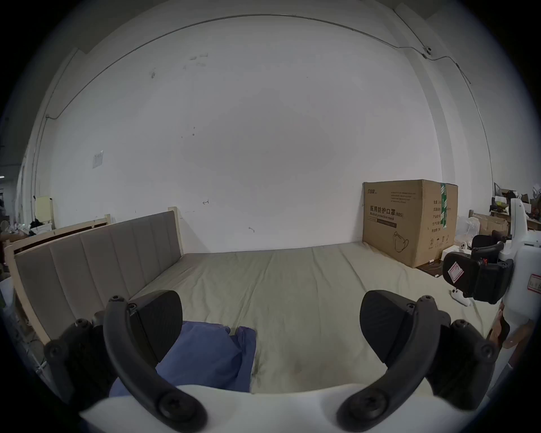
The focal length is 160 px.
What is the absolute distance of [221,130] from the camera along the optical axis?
3.500ft

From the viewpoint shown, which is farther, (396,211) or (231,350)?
(396,211)

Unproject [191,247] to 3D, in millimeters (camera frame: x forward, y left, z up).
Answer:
(1179, 643, -241)

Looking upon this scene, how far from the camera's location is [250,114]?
1.059 m

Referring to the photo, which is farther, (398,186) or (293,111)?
(293,111)

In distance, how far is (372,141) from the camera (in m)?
1.114

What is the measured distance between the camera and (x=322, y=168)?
3.757ft

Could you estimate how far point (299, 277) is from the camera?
75.7 centimetres

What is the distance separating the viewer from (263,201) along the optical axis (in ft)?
3.806

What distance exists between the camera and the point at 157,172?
42.51 inches

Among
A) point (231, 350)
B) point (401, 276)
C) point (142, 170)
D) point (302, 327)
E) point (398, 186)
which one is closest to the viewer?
point (231, 350)

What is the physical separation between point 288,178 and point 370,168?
0.724 metres

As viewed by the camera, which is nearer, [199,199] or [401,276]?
[401,276]

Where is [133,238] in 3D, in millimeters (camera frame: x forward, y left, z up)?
(610, 691, -106)

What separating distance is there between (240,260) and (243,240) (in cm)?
20.6

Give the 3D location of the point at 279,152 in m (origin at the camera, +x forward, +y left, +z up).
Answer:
(1.115, -0.062, 0.474)

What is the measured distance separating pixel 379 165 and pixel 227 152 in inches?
49.68

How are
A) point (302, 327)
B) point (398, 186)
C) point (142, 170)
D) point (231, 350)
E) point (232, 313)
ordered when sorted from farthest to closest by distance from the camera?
point (142, 170)
point (398, 186)
point (232, 313)
point (302, 327)
point (231, 350)

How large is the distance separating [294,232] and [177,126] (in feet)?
4.195

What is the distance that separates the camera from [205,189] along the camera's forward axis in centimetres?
112.5

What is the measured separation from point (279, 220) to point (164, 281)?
0.872 m

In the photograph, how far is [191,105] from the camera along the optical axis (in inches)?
39.96

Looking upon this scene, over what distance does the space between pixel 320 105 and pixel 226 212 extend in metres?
1.151
